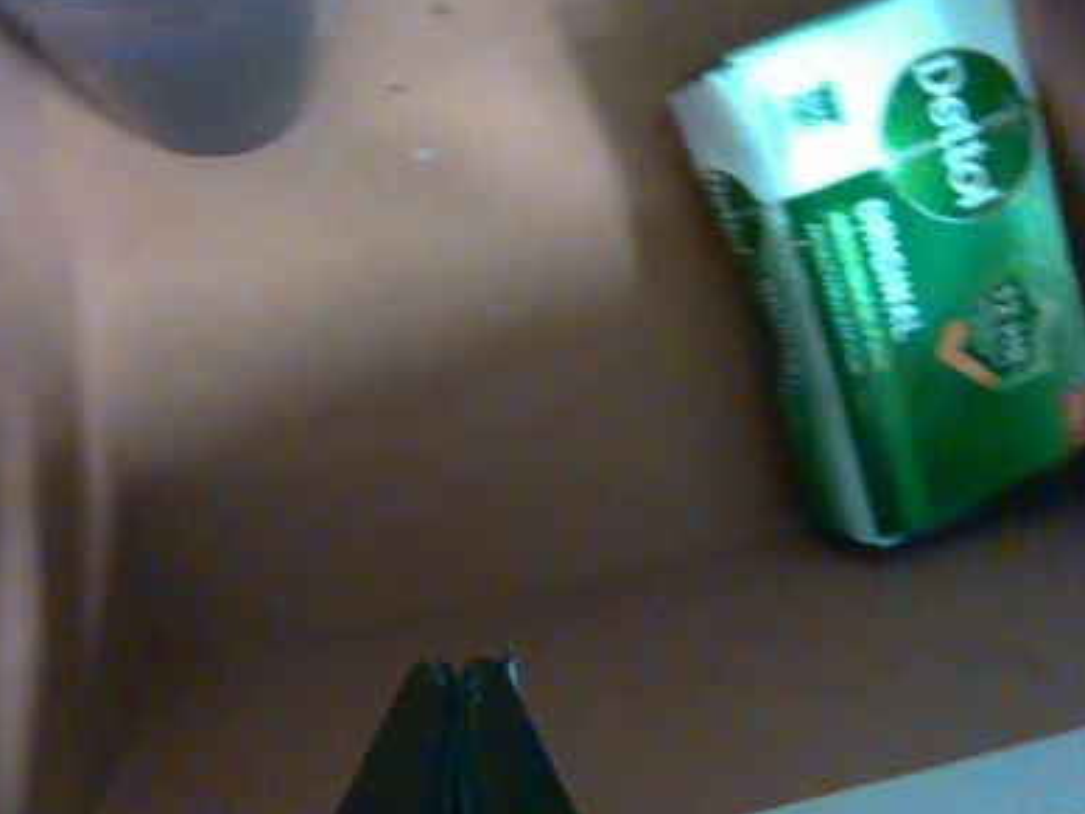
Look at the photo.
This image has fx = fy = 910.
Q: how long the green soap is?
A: I make the green soap about 0.090 meters.
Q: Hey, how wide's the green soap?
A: roughly 0.054 meters
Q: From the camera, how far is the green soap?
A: Roughly 0.152 meters.
